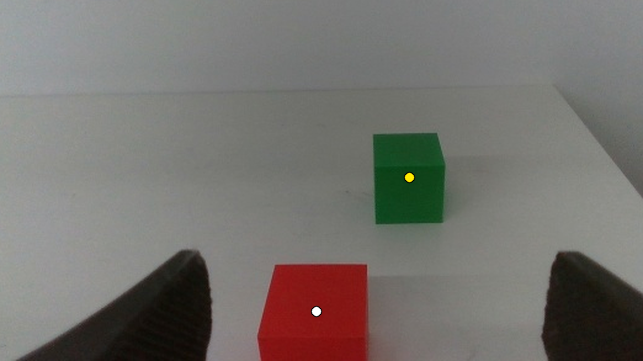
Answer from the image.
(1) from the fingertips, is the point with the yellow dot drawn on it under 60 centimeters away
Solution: yes
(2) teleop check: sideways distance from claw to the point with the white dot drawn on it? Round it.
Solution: Estimate: 2 centimeters left.
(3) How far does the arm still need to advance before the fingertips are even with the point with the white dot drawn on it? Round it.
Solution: Roughly 12 centimeters ahead of the tips.
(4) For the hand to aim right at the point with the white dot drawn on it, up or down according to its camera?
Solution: Shift down, then it points at the point with the white dot drawn on it.
